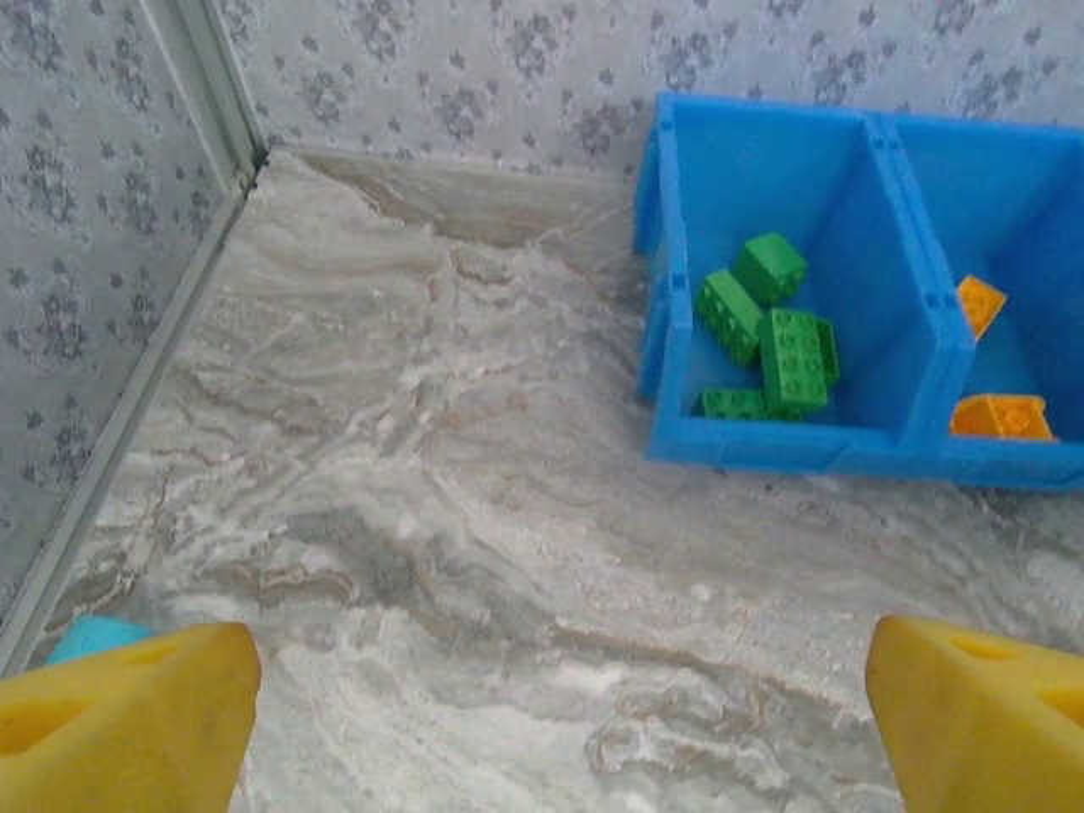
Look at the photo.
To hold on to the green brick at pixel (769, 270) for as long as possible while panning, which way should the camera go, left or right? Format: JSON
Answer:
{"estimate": "right"}
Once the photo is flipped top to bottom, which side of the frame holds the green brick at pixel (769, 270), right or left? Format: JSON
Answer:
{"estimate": "right"}
